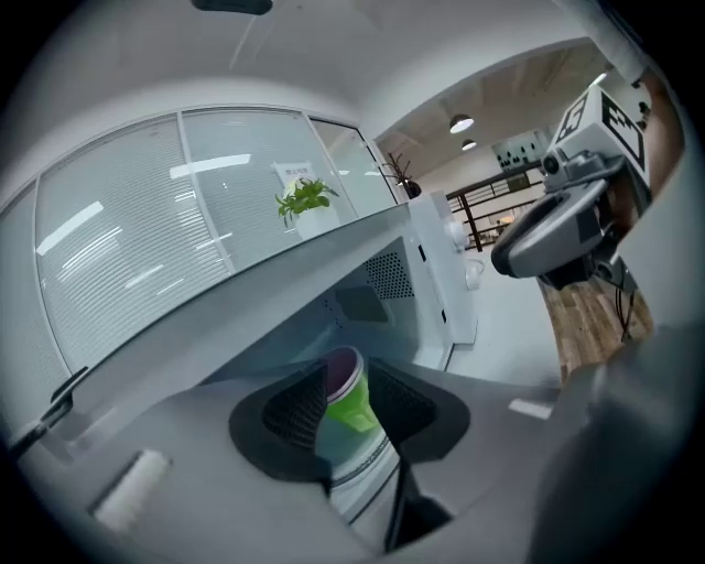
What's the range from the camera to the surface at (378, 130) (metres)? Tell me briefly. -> Its depth is about 1.84m.
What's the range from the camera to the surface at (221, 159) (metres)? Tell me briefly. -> About 0.74m.
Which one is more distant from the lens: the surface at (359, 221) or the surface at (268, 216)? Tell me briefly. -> I think the surface at (268, 216).
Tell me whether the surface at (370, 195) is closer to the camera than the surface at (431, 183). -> yep
